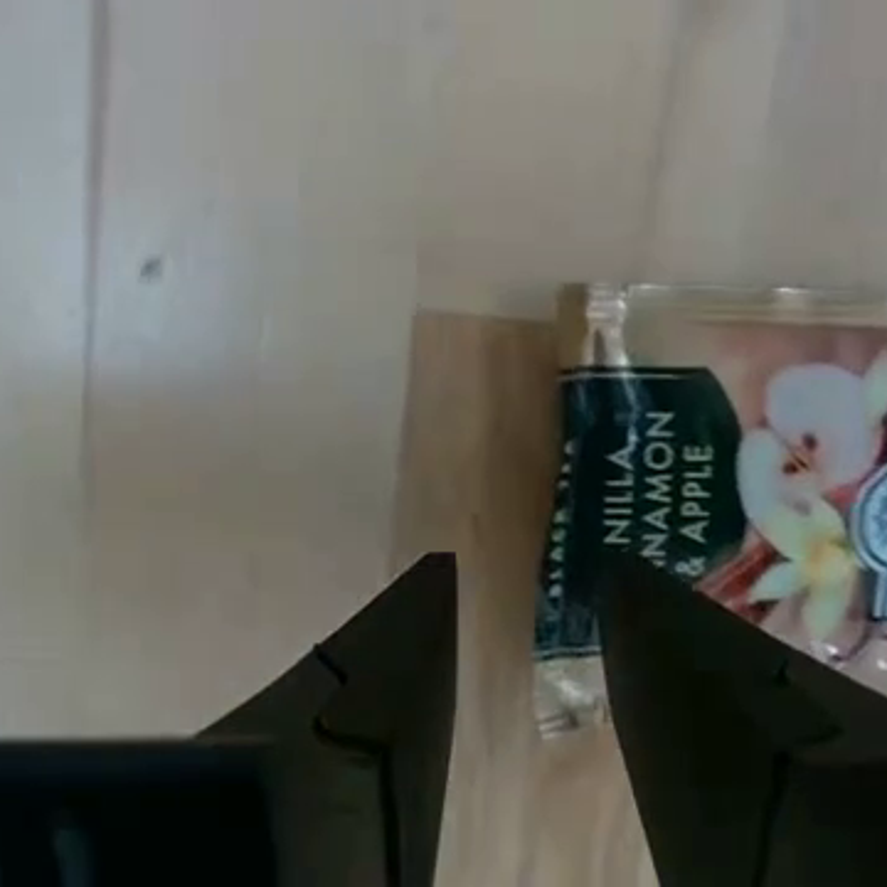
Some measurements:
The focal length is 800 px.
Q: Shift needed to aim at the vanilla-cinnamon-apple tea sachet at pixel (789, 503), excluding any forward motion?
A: Right: 38mm and up: 8mm
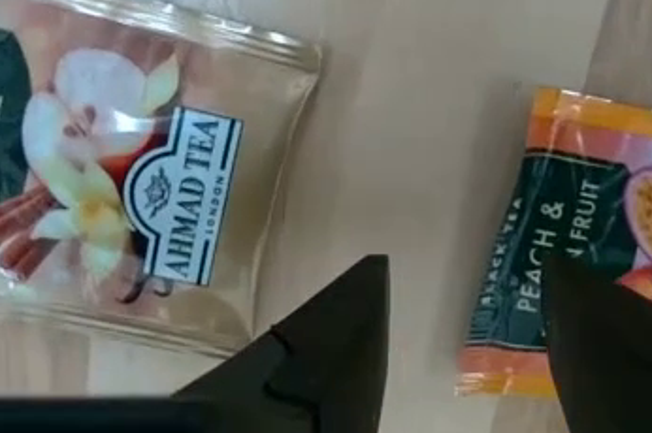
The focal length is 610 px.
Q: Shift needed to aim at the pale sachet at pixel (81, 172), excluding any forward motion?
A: Left: 72mm and up: 18mm
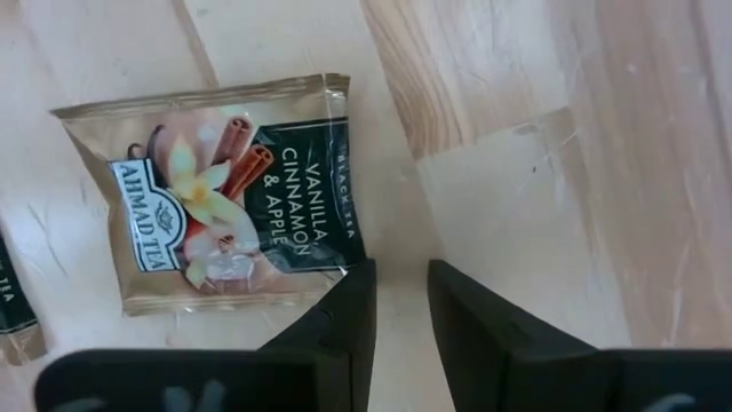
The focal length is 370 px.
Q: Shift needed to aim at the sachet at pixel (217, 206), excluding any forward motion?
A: Left: 52mm and up: 20mm
